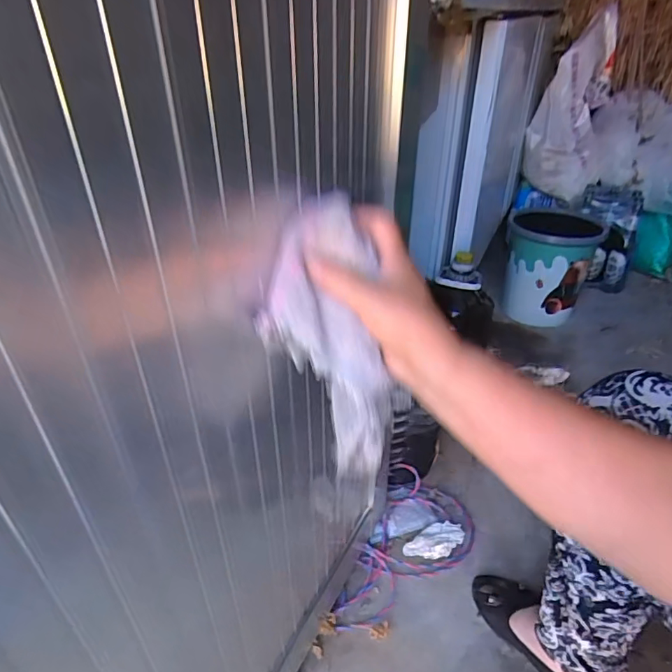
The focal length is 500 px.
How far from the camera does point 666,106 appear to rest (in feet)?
5.230

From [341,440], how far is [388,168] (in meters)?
0.278

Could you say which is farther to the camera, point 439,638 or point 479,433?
point 439,638

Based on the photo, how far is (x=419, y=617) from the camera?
0.710 meters

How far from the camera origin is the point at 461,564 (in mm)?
782

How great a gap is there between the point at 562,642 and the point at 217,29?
0.685m

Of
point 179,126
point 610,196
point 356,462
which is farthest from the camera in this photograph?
point 610,196

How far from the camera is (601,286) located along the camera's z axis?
155.4 cm

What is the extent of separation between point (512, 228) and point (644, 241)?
19.66 inches

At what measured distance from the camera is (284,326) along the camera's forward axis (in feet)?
1.138

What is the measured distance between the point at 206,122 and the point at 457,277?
83.4 centimetres

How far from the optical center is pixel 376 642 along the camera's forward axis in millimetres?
676

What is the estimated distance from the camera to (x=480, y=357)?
33.2cm

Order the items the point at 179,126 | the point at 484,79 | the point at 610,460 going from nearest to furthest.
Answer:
the point at 179,126
the point at 610,460
the point at 484,79

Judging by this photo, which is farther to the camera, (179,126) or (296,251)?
(296,251)

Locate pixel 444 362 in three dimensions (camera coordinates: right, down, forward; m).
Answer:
(0.073, 0.018, 0.333)

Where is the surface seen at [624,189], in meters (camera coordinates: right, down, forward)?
(0.879, -0.442, 1.559)

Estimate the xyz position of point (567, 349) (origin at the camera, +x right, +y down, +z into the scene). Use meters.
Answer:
(0.602, 0.039, 1.296)

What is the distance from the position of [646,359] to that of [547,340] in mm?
243

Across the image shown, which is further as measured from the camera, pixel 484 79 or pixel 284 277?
pixel 484 79

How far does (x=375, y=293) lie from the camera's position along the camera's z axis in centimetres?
35.0

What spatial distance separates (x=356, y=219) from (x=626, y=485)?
253 millimetres

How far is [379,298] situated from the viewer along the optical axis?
13.71 inches
